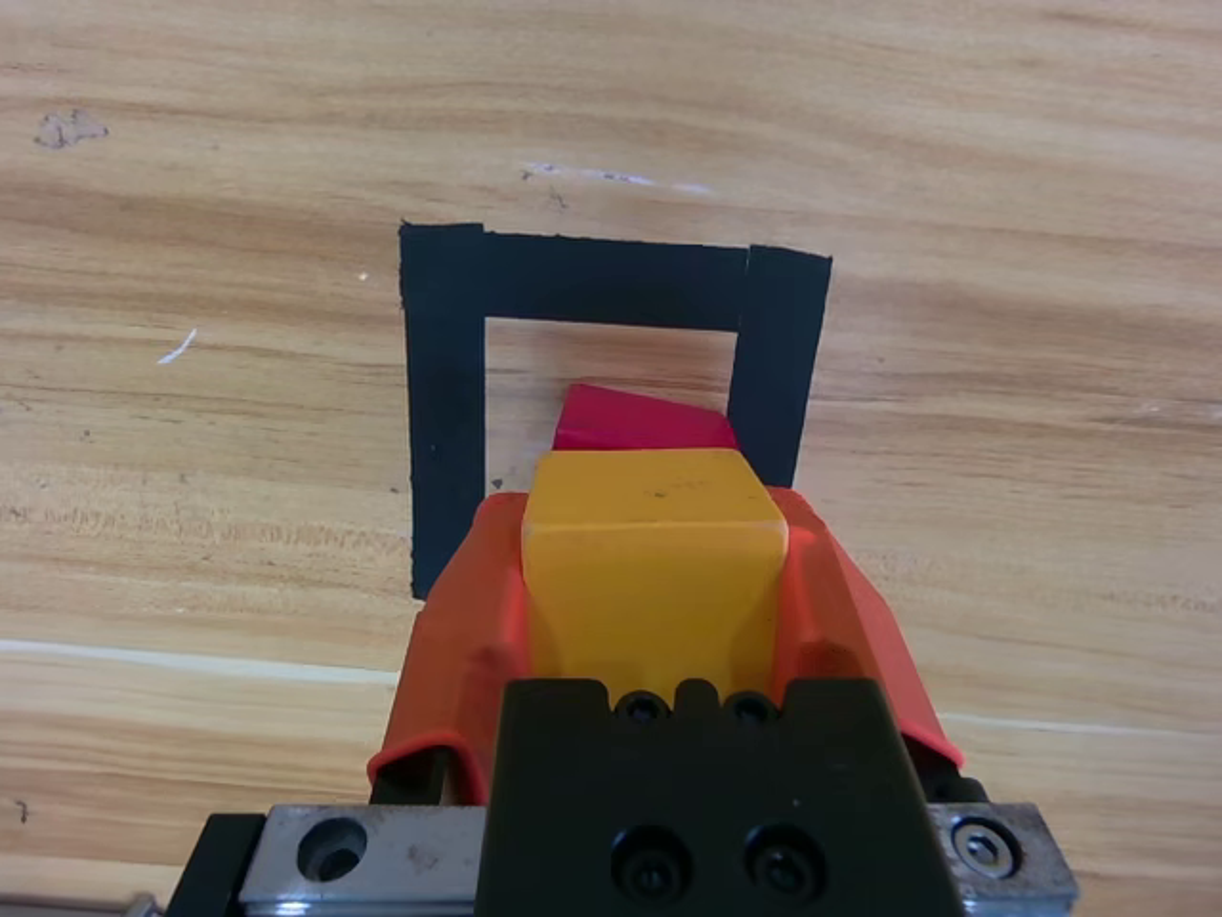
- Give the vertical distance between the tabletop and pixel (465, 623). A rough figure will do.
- Pixel (465, 623) is 95 mm above the tabletop.
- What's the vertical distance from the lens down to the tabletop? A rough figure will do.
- The camera is 184 mm above the tabletop.
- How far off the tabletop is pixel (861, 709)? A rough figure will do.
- Measured up from the tabletop, pixel (861, 709) is at 119 mm.
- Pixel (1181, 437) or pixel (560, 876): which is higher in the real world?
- Of pixel (1181, 437) and pixel (560, 876), pixel (560, 876) is higher.
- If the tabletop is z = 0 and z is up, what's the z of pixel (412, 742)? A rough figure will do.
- Pixel (412, 742) is 115 mm above the tabletop.
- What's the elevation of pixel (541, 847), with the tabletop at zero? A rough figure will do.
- Relative to the tabletop, the height of pixel (541, 847) is 136 mm.
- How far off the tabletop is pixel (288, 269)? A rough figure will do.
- Relative to the tabletop, the height of pixel (288, 269) is 0 mm.
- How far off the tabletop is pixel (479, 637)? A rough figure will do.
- Measured up from the tabletop, pixel (479, 637) is at 98 mm.
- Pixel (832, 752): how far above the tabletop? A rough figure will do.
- Measured up from the tabletop, pixel (832, 752) is at 125 mm.
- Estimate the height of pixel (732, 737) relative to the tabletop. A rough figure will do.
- Measured up from the tabletop, pixel (732, 737) is at 124 mm.
